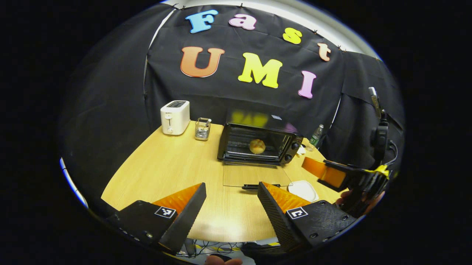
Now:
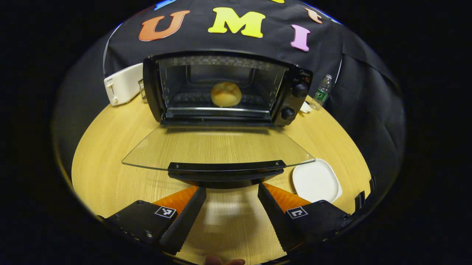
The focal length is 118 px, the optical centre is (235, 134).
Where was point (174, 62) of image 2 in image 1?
[236, 129]
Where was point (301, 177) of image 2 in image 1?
[292, 189]
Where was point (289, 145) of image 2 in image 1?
[287, 174]
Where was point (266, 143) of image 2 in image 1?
[275, 173]
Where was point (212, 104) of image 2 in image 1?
[250, 151]
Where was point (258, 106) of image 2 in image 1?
[272, 152]
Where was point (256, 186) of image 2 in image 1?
hidden
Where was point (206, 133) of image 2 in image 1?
[245, 166]
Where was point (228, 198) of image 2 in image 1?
hidden
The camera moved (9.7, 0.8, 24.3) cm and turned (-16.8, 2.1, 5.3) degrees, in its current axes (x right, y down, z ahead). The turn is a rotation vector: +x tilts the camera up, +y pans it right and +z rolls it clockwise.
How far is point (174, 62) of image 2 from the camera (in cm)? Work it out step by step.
Same point in image 1: (236, 129)
Lens distortion: too large to triangulate
Estimated depth ≈ 15.1 cm
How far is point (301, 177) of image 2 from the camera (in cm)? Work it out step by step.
Same point in image 1: (292, 189)
Lens distortion: too large to triangulate
Estimated depth ≈ 19.1 cm
